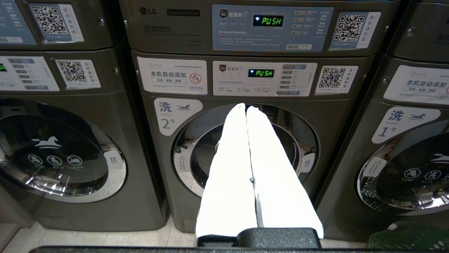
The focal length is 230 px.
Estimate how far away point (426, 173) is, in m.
0.860
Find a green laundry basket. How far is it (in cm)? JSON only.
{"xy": [407, 235], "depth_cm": 100.2}
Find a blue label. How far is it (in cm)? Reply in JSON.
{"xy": [251, 28], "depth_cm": 55.2}
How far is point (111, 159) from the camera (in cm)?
86.8
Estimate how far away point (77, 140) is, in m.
0.815
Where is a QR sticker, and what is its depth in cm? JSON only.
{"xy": [77, 69], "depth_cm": 63.7}
